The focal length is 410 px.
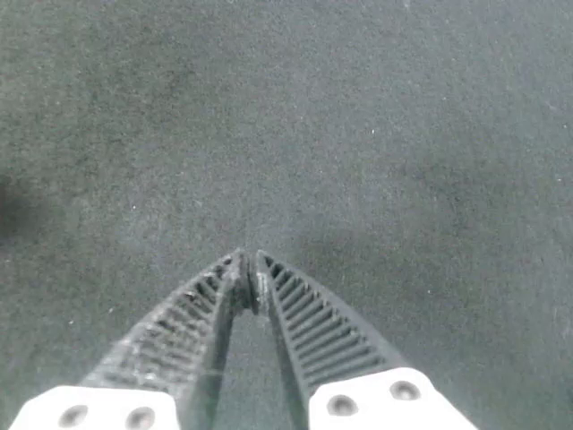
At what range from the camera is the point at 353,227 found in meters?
0.185

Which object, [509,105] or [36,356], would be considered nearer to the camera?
[36,356]

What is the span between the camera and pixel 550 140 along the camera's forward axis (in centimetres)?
21.4

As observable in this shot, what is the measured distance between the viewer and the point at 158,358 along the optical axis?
0.280 feet

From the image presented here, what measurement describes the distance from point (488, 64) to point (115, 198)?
205 millimetres

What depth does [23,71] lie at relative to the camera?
7.39 inches

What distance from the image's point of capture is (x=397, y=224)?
18.9 cm

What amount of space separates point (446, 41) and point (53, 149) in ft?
0.677

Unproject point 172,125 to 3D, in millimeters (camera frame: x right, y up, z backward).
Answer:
(-50, 39, -189)

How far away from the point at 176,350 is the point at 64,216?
0.364ft

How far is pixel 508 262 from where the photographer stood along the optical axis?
19.0cm

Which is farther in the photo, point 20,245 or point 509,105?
point 509,105

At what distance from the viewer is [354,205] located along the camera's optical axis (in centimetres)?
18.8

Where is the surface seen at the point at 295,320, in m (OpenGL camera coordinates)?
(0.004, -0.027, -0.100)

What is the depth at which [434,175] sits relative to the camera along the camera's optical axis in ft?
0.652

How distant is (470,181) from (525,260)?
44mm

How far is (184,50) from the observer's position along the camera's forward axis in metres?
0.201

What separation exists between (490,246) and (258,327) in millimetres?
114

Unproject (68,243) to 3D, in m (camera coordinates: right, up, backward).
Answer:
(-0.087, -0.014, -0.168)

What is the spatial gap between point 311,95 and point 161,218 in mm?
94

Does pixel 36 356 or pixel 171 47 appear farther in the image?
pixel 171 47
